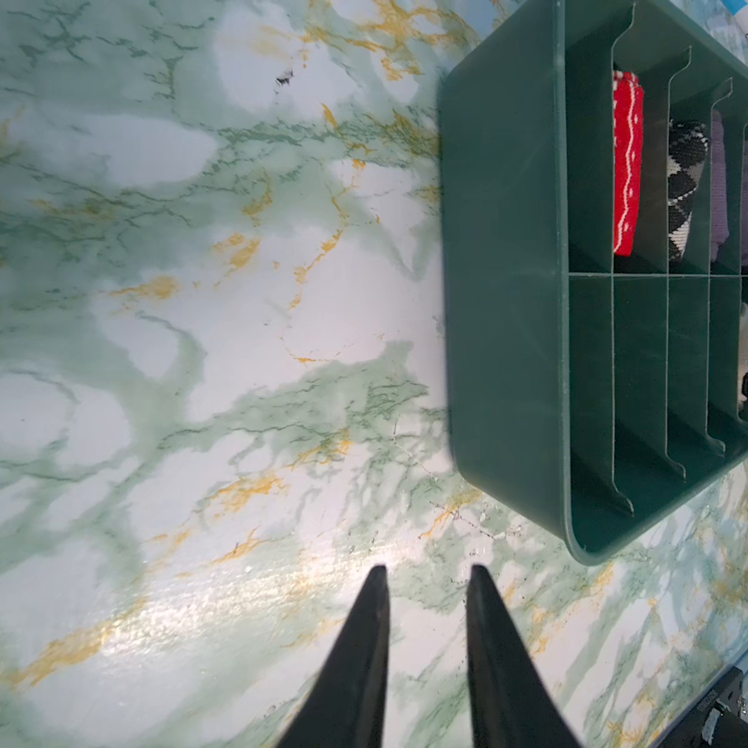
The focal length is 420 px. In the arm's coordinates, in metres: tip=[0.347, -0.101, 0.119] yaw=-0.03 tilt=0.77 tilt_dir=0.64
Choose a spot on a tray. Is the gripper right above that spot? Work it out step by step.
Tray: pixel (502, 259)
Spot straight below the gripper: (269, 469)
Gap right in the image ≈ 0.084 m
Gap up in the image ≈ 0.086 m
Image right, in the arm's axes = (cos(yaw), sin(yaw)) = (cos(-0.03), sin(-0.03)) = (1.000, -0.030)
Image up, in the arm's axes = (-sin(yaw), cos(yaw)) = (0.030, 1.000)
Move = gap right · image right + gap up · image up = 0.084 · (1.000, -0.030) + 0.086 · (0.030, 1.000) = (0.087, 0.083) m
New position = tip + move = (0.347, -0.101) + (0.087, 0.083) = (0.434, -0.018) m
Distance to move = √(0.087² + 0.083²) = 0.120 m
Lined up (within 0.02 m)? 0.120 ≥ 0.02, so no
